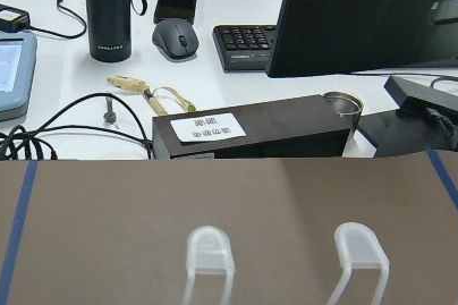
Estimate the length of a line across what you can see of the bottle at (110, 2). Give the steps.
Actual size ≈ 6.6 cm
Endpoints: (87, 2), (130, 2)
Size in pixels = 130 − 87 = 43 px
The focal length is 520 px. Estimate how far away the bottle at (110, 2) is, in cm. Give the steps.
Depth = focal length × actual size / size in pixels = 520 × 6.6 / 43 = 79.8 cm
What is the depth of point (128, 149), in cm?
70.3
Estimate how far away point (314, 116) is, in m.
0.649
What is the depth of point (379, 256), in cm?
22.7
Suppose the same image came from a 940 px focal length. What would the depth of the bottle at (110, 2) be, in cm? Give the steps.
Depth = focal length × actual size / size in pixels = 940 × 6.6 / 43 = 144.3 cm
